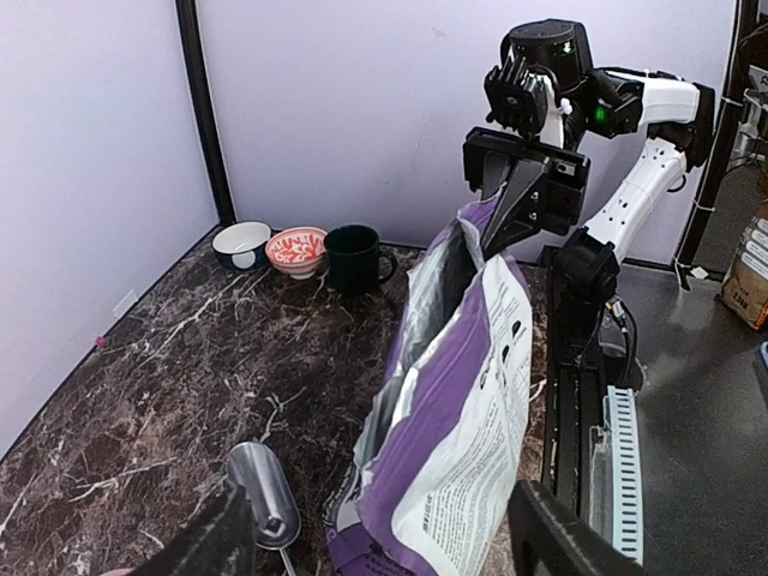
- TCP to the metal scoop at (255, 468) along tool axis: 21.2 centimeters
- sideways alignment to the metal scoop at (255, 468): 12.4 centimeters left
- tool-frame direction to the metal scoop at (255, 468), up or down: down
